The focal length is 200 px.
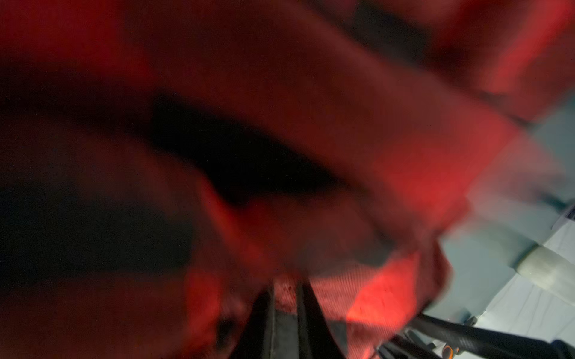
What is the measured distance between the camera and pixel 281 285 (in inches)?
3.70

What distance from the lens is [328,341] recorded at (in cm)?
6.0

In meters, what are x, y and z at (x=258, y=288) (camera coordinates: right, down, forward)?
(-0.012, 0.046, 0.088)

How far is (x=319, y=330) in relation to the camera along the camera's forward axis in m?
0.06

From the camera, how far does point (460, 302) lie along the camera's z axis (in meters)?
0.36

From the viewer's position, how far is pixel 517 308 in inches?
17.54

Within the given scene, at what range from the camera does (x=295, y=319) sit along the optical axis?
107mm

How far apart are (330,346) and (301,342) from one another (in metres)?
0.02

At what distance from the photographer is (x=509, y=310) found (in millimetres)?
455

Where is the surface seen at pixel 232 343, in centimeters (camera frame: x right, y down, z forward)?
(-2.4, 7.0, 8.9)

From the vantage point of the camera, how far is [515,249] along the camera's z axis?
32.3cm

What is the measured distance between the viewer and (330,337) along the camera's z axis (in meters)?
0.06

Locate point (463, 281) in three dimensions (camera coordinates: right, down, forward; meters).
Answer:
(0.257, 0.144, 0.290)
